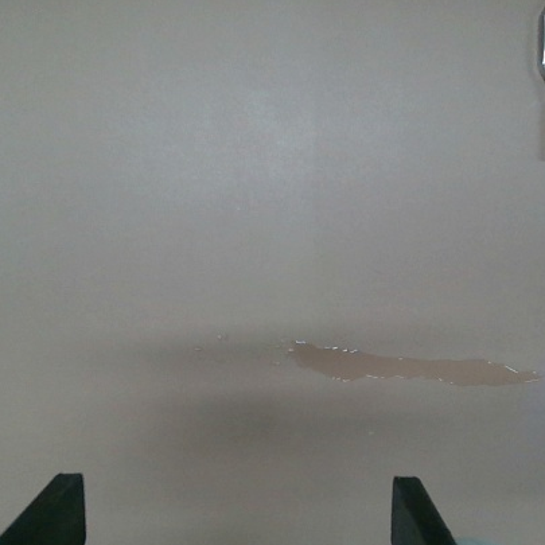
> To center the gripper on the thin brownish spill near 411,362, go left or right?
right
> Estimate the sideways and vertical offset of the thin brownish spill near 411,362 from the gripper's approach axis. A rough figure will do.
16 centimeters right, then 5 centimeters down
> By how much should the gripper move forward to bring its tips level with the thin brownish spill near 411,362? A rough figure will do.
41 centimeters
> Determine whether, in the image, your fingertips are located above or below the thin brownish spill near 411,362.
below
